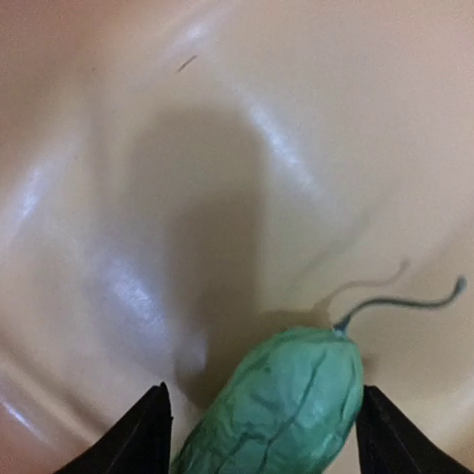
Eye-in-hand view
How far left/right must the TCP travel to sit in line with the green wrinkled toy vegetable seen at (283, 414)?
Answer:
0.005 metres right
distance camera the green wrinkled toy vegetable
(A) 0.074 metres (B) 0.042 metres (C) 0.128 metres (D) 0.024 metres
Answer:
A
